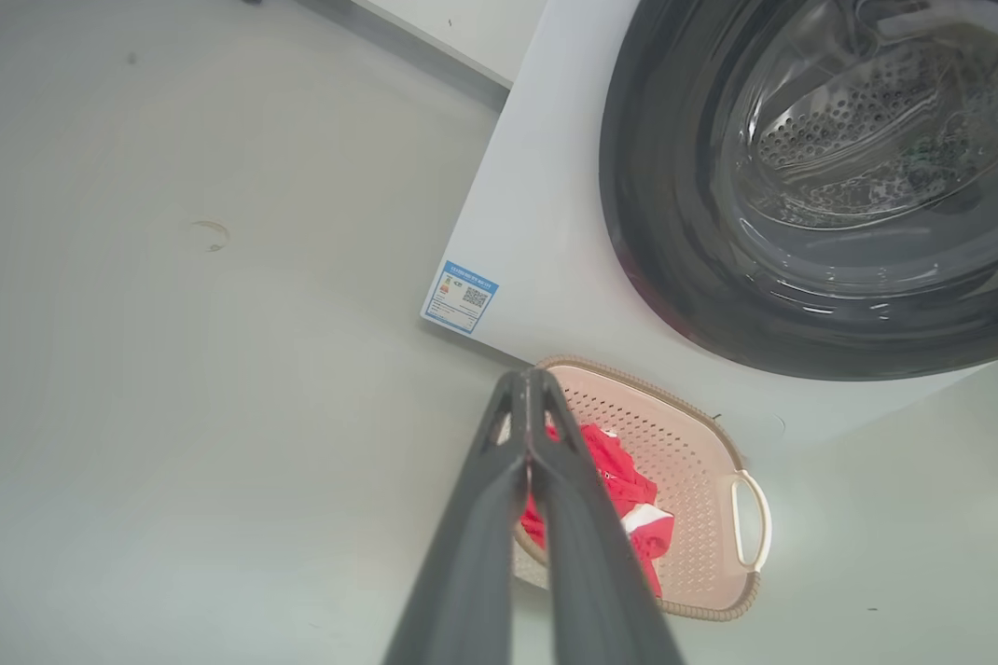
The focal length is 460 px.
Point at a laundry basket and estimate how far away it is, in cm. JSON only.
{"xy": [679, 447], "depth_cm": 60.1}
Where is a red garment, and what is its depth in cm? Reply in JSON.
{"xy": [630, 489], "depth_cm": 54.3}
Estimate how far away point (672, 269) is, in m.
0.437
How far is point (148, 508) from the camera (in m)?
0.404
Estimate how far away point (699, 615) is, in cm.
39.9
